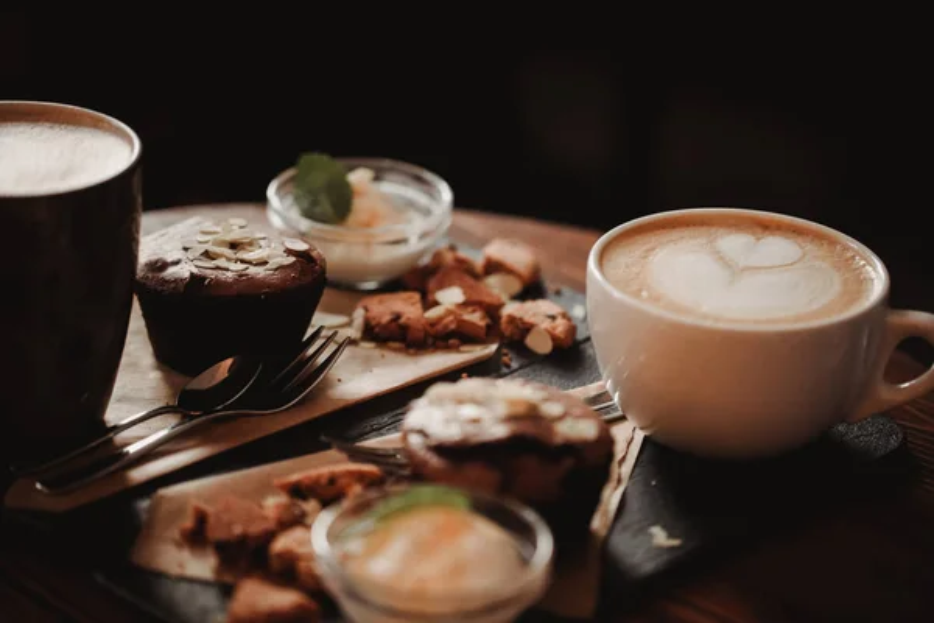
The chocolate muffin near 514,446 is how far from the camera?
55.2 centimetres.
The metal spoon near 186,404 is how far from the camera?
62.7 centimetres.
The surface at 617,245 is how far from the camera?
64.4 centimetres.
